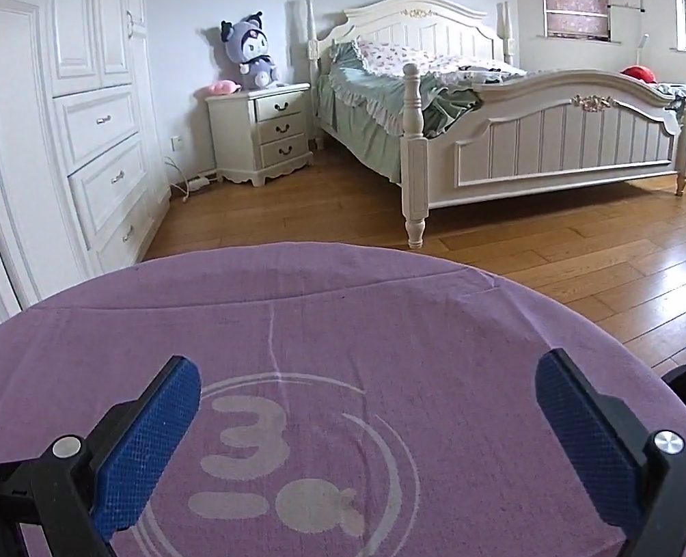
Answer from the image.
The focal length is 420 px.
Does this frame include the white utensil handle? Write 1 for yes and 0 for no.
0
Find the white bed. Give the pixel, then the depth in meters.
(514,126), 1.52 m
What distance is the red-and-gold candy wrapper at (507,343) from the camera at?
I can't tell, because I don't see any red-and-gold candy wrapper.
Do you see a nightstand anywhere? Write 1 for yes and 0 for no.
1
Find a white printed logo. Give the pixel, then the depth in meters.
(310,507), 0.18 m
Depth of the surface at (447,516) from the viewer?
The camera is 0.17 m from the surface at (447,516).
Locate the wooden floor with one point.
(583,262)
